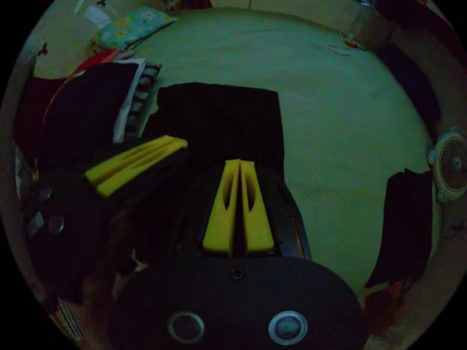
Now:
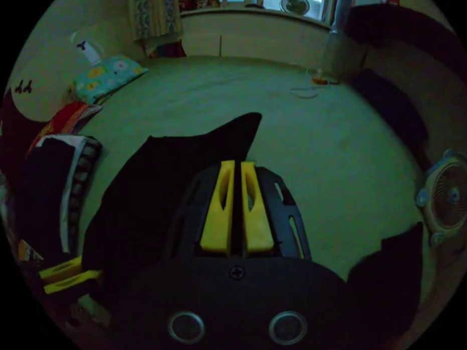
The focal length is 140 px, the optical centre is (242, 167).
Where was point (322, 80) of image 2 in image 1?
[352, 43]
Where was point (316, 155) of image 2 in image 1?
[357, 97]
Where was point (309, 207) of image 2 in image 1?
[358, 128]
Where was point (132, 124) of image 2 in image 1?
[186, 56]
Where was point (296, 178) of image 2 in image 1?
[347, 108]
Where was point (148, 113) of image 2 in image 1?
[201, 48]
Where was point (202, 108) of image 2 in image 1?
[257, 47]
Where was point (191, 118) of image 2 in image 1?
[251, 53]
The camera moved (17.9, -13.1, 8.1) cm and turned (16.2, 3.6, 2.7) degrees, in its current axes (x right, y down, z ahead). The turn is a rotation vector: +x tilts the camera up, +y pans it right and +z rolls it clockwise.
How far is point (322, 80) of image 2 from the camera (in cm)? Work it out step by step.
Same point in image 1: (352, 43)
Lens distortion: too large to triangulate
Depth by eye ≈ 87.3 cm
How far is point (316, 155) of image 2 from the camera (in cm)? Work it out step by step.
Same point in image 1: (357, 97)
Lens distortion: too large to triangulate
Depth by eye ≈ 41.1 cm
